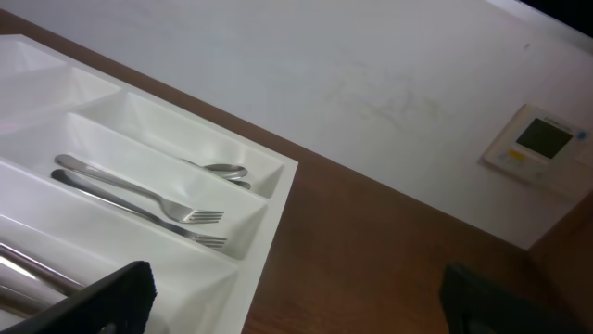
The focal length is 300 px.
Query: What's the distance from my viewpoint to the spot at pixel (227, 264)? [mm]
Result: 250 mm
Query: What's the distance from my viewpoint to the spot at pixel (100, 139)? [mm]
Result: 337 mm
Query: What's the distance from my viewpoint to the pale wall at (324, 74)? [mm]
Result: 565 mm
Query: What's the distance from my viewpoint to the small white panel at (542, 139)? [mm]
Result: 555 mm
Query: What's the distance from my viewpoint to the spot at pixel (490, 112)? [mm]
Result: 550 mm
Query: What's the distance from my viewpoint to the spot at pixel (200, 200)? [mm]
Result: 344 mm
